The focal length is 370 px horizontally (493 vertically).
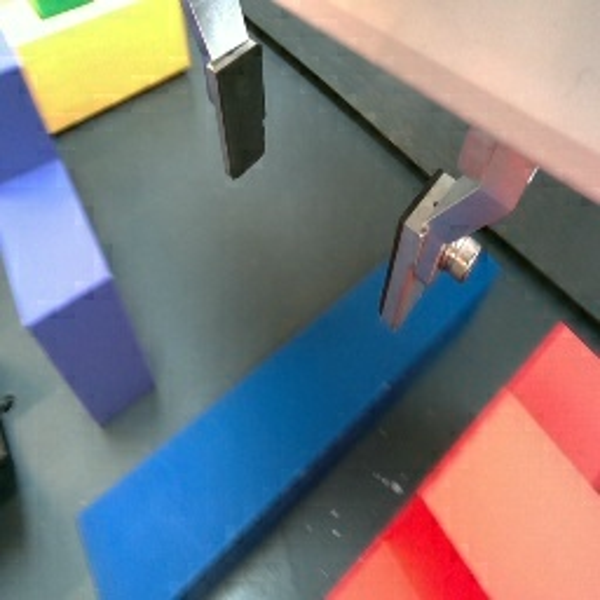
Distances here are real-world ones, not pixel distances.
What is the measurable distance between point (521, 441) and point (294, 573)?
11.0cm

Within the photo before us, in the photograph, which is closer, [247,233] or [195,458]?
[195,458]

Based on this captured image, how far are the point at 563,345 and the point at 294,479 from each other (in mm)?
103

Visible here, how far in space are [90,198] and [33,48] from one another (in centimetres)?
8.2

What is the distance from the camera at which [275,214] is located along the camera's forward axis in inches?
9.75

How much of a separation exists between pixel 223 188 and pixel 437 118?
155 mm

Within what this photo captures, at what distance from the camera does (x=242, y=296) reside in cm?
21.7

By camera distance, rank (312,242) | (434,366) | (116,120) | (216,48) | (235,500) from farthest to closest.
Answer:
1. (116,120)
2. (312,242)
3. (434,366)
4. (216,48)
5. (235,500)

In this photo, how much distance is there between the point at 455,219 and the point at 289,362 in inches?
3.17

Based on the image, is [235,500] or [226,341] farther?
[226,341]

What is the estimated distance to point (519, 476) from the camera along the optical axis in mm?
74

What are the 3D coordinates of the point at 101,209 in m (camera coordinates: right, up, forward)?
(-0.129, 0.045, 0.245)

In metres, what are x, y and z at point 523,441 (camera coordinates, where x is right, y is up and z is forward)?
(0.049, -0.023, 0.077)

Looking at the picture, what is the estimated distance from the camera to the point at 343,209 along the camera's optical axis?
0.25m

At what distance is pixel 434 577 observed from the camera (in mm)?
80

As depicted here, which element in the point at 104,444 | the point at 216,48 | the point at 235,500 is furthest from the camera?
the point at 104,444

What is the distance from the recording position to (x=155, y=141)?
0.28 metres

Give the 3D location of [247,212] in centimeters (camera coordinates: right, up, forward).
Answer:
(-3.1, 4.5, 24.8)

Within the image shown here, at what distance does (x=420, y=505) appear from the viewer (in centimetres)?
7.3

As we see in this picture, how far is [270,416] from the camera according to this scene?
0.14 m

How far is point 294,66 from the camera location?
0.33m

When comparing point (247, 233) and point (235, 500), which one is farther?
point (247, 233)

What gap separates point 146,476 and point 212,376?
0.06 meters
